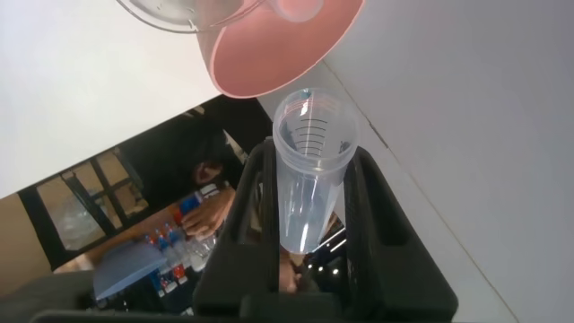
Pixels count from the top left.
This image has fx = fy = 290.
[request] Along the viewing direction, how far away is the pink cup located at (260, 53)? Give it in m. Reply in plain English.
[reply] The pink cup located at (260, 53) is at a depth of 0.290 m.
